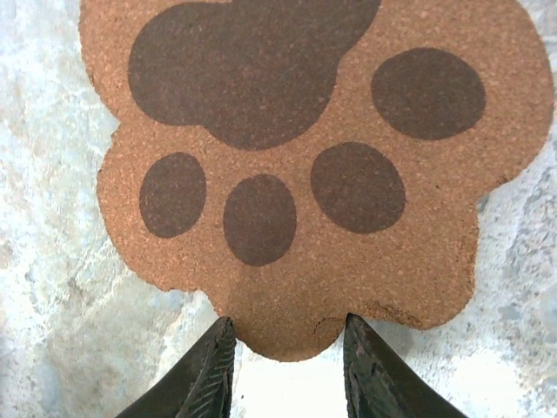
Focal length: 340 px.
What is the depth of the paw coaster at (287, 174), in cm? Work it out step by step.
Real span ≈ 10.7 cm
Edges: (98, 180), (506, 180)
Span in the image = 506 - 98 = 408 px
Distance = focal length × real span / span in the image = 340 × 10.7 / 408 = 8.9 cm
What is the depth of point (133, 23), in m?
0.090
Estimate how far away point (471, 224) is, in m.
0.079
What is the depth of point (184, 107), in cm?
9.0
